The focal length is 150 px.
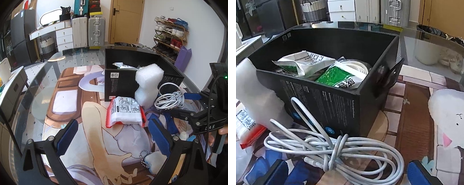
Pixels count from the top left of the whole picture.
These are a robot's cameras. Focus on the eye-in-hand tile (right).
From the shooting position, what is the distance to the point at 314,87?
0.099 meters

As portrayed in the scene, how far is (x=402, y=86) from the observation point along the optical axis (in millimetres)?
203

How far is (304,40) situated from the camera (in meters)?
0.224

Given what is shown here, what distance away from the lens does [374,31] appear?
6.71 inches

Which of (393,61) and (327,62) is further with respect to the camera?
(327,62)

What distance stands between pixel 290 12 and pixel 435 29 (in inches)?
77.89

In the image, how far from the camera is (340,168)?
0.103m

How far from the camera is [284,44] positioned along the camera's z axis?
21.6 centimetres

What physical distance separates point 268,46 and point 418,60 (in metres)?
0.315

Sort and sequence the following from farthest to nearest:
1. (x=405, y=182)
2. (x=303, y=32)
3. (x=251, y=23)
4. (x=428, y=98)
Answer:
(x=251, y=23)
(x=303, y=32)
(x=428, y=98)
(x=405, y=182)

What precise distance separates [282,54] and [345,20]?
1.789 meters

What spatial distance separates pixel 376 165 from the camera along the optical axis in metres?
0.120

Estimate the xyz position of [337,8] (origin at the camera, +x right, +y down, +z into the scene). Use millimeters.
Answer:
(-155, -1110, 1664)

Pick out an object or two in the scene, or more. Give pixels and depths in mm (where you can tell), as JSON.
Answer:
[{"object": "coiled white cable", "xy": [341, 155]}, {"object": "black box", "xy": [341, 99], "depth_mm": 94}, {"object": "red-edged white packet", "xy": [246, 125], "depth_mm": 135}, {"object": "white foam block", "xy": [256, 97], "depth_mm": 114}]

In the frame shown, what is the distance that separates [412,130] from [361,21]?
1.842 m

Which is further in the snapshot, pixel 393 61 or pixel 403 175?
pixel 393 61

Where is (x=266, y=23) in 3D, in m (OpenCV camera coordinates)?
(-1.331, -1.222, 1.923)

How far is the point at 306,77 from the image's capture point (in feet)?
0.547
